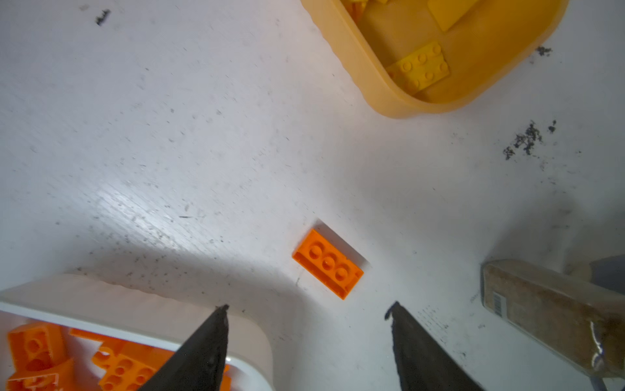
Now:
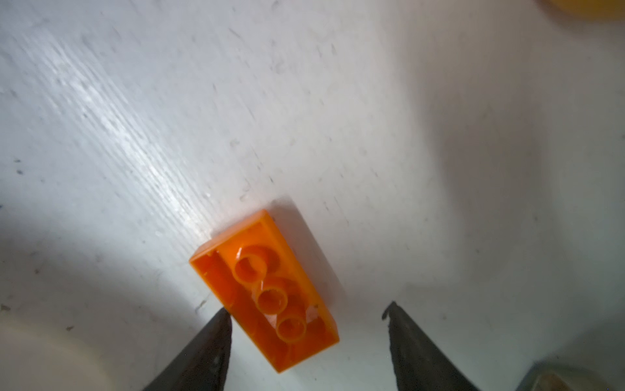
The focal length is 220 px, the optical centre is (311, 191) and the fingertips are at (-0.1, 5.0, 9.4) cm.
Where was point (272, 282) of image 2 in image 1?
[325, 256]
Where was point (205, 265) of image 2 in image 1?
[297, 257]
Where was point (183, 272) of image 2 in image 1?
[287, 265]
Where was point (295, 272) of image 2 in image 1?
[333, 248]
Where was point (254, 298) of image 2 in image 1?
[320, 266]
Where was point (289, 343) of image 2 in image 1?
[342, 283]
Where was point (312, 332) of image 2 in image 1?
[350, 275]
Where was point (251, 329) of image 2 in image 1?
[323, 280]
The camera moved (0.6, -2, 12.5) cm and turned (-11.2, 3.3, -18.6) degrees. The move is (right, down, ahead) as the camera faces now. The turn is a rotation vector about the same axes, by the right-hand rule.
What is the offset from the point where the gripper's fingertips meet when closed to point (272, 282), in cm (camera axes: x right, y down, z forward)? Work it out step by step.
Match in image 1: (325, 256)
Lens distortion: small
Without the rotation = (325, 256) rotated by (11.2, -3.3, 18.6) degrees = (298, 211)
Shift in y = 211 - 282 = -71 px
Pixels from centre = 211 - 191 = 20 px
Depth = (focal length × move down - pixels from centre × move ahead) / shift = (220 × (-2) - 20 × 12.5) / (-71) = (-440 - 250) / (-71) = -690 / (-71) = 9.7 cm
Right of the camera ≈ -1.8 cm
Down from the camera ≈ 3.7 cm
Offset = (right, down, depth) - fingertips = (-1.8, 3.7, 9.7) - (-0.1, 5.0, 9.4) = (-1.7, -1.3, 0.3) cm
Would closing now pinch that exact spot? maybe
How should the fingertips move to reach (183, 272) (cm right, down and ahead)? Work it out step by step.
Match in image 1: (287, 265)
Lens distortion: small
Without the rotation = (287, 265) rotated by (11.2, -3.3, 18.6) degrees = (261, 208)
Shift in x = 261 - 183 = 78 px
Pixels from centre = 261 - 311 = -50 px
Depth = (focal length × move right - pixels from centre × move ahead) / shift = (220 × 0.6 - (-50) × 12.5) / 78 = (132 - (-625)) / 78 = 757 / 78 = 9.7 cm
Right of the camera ≈ -5.7 cm
Down from the camera ≈ 3.3 cm
Offset = (right, down, depth) - fingertips = (-5.7, 3.3, 9.7) - (-0.1, 5.0, 9.4) = (-5.6, -1.7, 0.3) cm
Would closing now pinch that exact spot? no
